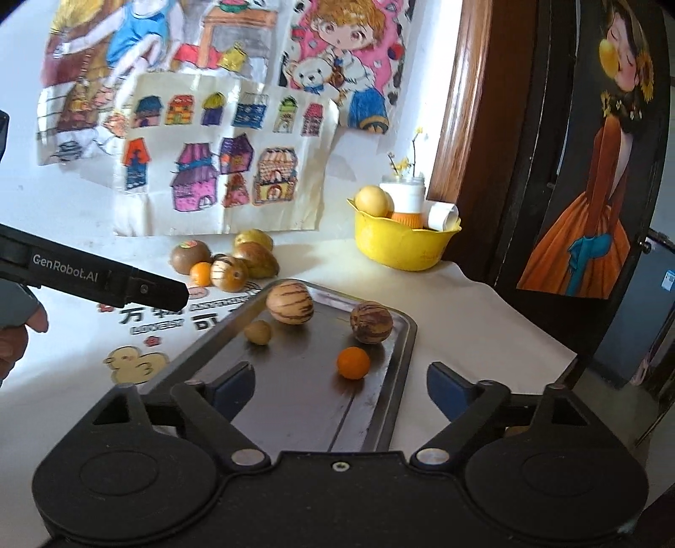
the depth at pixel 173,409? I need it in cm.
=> Roughly 7.2 cm from the viewpoint.
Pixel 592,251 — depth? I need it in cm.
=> Pixel 592,251 sits about 80.2 cm away.
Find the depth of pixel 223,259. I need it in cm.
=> Maybe 39.9 cm.
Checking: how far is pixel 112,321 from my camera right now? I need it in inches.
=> Pixel 112,321 sits about 12.1 in away.
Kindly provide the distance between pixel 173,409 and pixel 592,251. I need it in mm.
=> approx 1161 mm
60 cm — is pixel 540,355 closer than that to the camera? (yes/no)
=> yes
